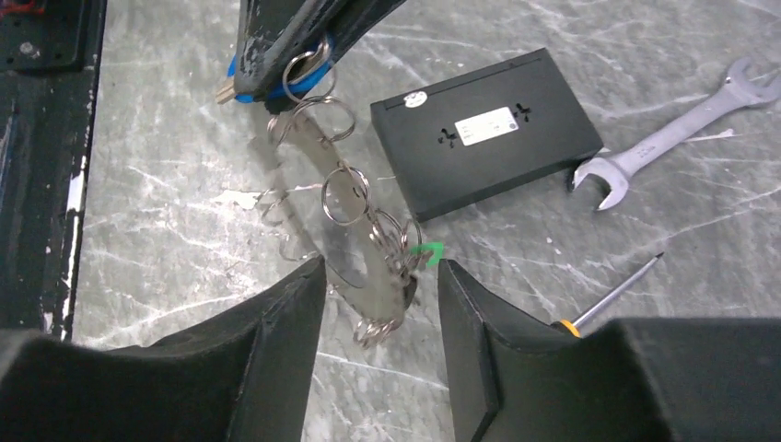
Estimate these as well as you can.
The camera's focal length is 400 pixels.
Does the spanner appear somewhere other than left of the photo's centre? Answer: Yes
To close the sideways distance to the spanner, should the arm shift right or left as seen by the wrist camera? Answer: Right
